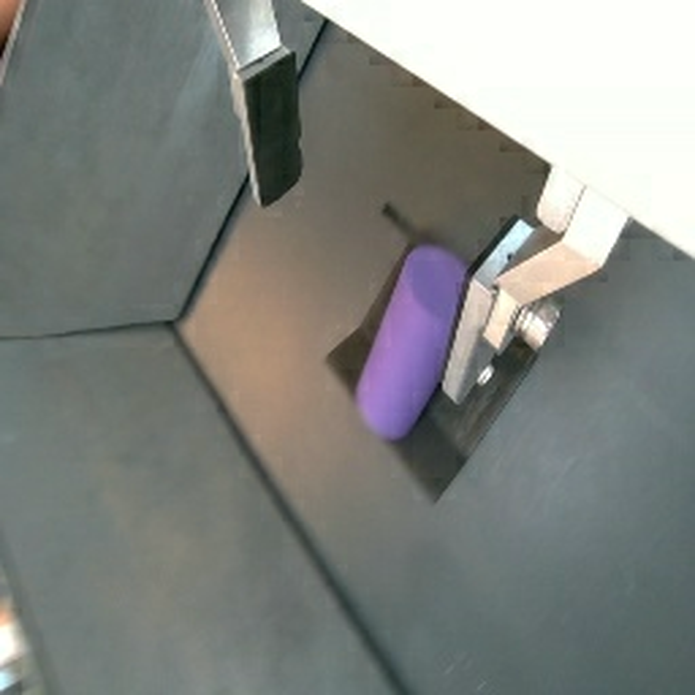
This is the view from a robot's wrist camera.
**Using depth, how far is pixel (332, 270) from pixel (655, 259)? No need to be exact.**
It comes to 24 cm.

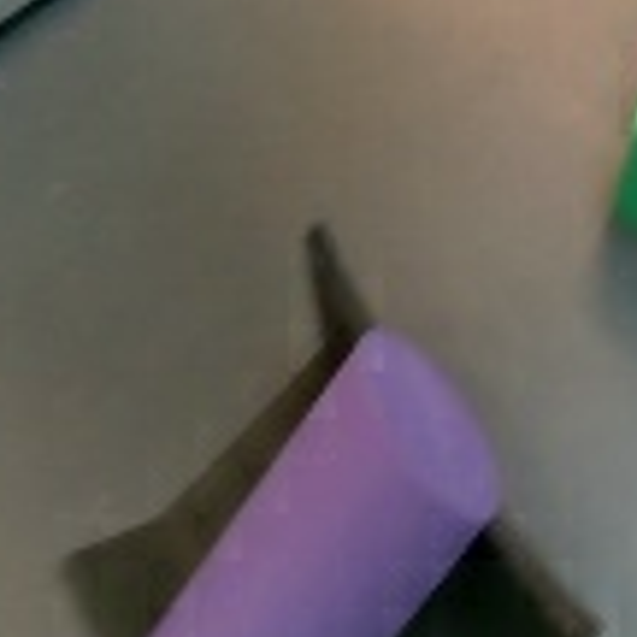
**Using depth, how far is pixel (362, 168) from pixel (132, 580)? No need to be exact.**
It comes to 15 cm.

